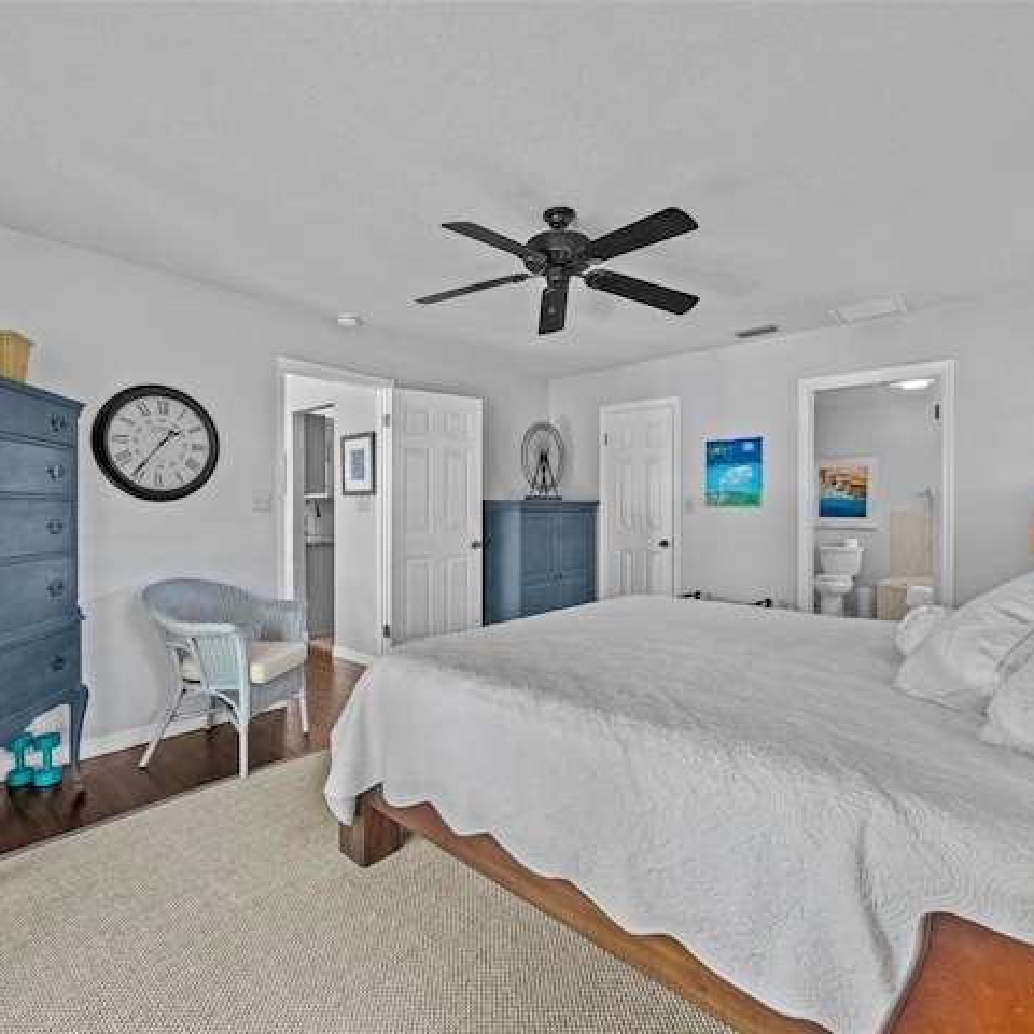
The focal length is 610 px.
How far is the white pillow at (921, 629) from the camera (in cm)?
197.8
